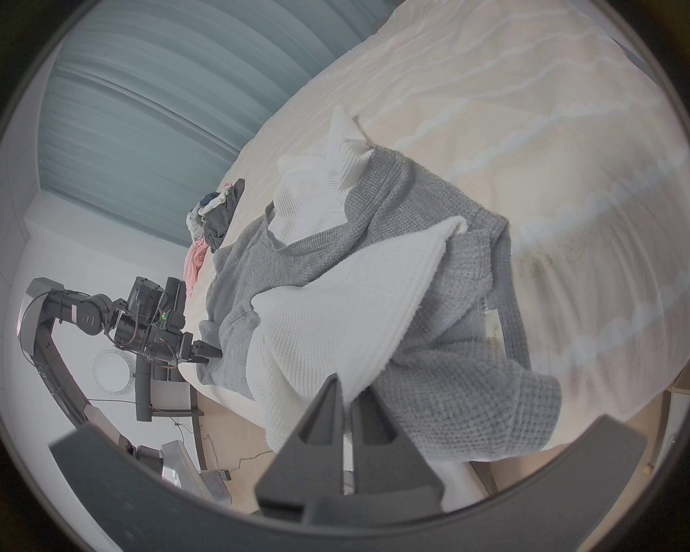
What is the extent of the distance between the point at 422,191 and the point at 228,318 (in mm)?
316

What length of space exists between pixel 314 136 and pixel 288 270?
0.284 meters

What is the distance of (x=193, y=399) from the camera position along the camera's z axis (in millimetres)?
1641

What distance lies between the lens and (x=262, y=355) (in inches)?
5.26

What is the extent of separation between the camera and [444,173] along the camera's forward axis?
13.4 cm

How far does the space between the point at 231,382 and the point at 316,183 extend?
319 millimetres

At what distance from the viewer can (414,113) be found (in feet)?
0.545

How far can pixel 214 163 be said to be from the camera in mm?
1272

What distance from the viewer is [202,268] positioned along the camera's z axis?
26.76 inches

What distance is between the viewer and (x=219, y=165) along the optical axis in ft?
4.275

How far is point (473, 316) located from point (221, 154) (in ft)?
6.287

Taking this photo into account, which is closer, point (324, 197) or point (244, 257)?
point (324, 197)

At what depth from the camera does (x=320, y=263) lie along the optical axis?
0.182m

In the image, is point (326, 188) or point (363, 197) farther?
point (326, 188)

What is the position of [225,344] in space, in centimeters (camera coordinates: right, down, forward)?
(-20.1, 11.4, 27.2)

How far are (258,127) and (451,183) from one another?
166.2 cm

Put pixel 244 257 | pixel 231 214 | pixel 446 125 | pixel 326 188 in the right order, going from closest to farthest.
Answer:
pixel 446 125
pixel 326 188
pixel 244 257
pixel 231 214

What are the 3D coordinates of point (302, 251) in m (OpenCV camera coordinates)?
(-0.050, -0.030, 0.218)

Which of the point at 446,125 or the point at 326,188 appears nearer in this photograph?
the point at 446,125

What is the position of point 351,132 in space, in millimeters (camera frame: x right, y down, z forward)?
(9, -185, 201)

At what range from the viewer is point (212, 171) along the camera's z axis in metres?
1.334

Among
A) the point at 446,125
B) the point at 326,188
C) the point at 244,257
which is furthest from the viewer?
the point at 244,257

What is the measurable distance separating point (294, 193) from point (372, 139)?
0.127m
